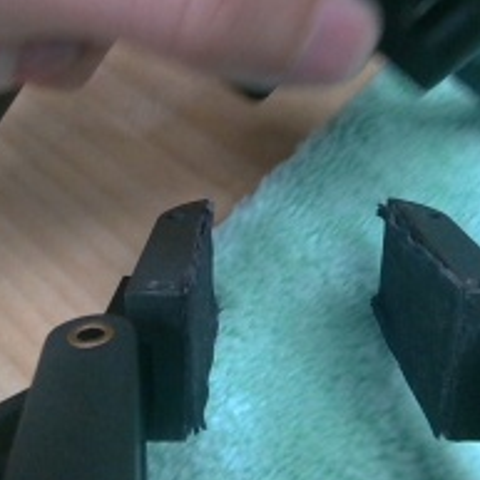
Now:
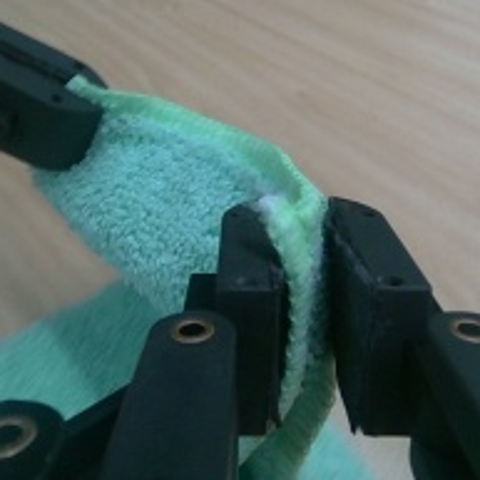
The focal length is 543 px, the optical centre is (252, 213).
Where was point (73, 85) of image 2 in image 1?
moved
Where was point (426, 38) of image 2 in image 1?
out of view
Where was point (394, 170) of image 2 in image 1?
out of view
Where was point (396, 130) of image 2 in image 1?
out of view
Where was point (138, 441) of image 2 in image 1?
on the gripper
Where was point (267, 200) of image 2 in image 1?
moved
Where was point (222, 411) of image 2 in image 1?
on the gripper
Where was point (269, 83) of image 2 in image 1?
out of view
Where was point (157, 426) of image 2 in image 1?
on the gripper
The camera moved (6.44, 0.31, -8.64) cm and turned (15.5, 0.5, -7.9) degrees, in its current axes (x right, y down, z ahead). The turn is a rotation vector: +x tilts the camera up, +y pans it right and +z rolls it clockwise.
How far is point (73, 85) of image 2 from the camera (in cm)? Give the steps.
Same point in image 1: it moved, so can't triangulate
Estimated depth ~ 14.2 cm
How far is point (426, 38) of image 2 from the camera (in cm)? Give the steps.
Same point in image 1: out of view, so can't triangulate
Estimated depth ~ 37.3 cm
